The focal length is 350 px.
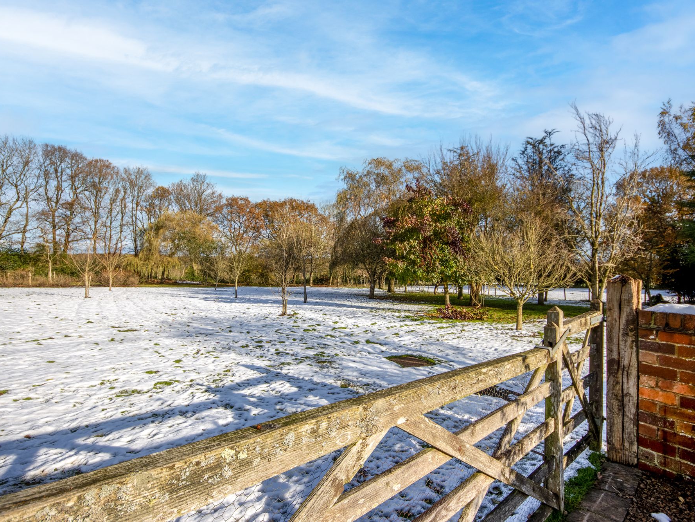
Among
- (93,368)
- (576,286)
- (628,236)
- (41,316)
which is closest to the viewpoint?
(93,368)

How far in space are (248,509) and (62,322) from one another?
478 inches

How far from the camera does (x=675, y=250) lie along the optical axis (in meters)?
17.6

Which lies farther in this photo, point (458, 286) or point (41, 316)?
point (458, 286)

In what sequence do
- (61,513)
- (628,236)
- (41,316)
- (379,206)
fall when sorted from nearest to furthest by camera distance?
(61,513) < (41,316) < (628,236) < (379,206)

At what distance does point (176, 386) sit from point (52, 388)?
1.98 metres

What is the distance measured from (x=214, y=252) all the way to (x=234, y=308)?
70.1 ft

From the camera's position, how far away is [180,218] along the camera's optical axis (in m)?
36.4

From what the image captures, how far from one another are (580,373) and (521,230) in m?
12.2

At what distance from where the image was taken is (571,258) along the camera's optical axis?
17.3 metres

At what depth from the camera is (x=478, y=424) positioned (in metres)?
2.03

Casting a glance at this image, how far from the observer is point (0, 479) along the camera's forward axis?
3238 millimetres

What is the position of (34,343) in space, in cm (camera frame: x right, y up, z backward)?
(-778, -205, -845)

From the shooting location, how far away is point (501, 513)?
2.25 metres

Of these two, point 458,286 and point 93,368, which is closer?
point 93,368

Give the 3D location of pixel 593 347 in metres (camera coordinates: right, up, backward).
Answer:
(2.47, -0.87, -3.62)

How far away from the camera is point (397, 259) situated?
18.3 metres

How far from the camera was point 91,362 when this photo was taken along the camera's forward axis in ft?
23.4

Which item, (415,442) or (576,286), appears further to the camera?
(576,286)

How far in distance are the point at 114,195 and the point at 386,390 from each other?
4325cm

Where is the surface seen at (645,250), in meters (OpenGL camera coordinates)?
(14.70, 0.52, -17.85)

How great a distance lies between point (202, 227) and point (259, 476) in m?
38.8

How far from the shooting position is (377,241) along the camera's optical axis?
1880cm
